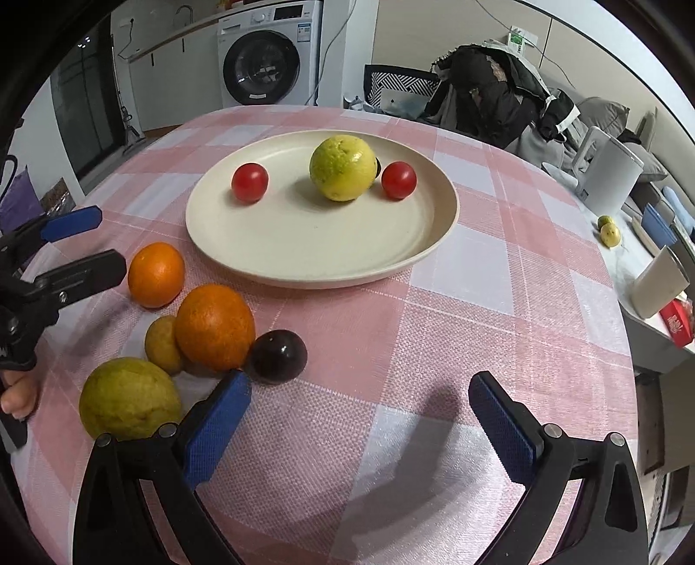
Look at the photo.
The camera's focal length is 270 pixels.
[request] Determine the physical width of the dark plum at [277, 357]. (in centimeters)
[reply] 2.6
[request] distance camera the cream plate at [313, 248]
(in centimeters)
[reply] 16.7
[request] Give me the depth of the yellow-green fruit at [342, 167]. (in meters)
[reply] 0.162
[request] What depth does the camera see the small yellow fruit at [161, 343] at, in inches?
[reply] 3.8
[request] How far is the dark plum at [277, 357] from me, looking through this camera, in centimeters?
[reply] 10.7
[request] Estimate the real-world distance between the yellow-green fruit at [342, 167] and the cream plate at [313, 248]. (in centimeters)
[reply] 5.9
